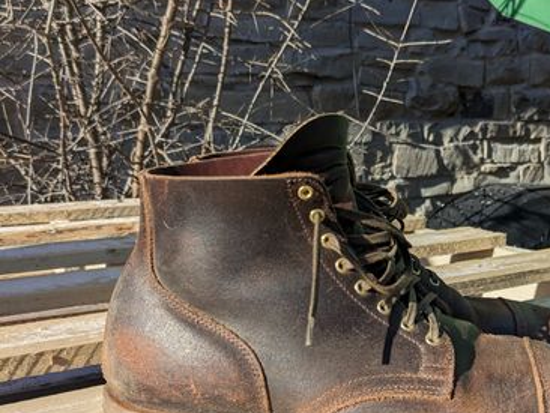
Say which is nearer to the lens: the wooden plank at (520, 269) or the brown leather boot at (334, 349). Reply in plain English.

The brown leather boot is closest.

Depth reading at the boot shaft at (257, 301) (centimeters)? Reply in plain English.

Looks like 67.2 cm.

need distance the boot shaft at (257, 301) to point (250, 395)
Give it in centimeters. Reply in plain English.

Best guess: 5.2 cm.

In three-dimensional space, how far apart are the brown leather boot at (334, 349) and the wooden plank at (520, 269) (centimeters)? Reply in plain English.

I'd say 44.1 cm.

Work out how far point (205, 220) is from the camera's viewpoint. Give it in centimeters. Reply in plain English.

Approximately 67.0 cm.

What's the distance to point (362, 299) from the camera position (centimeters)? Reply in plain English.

Its depth is about 67.6 cm.

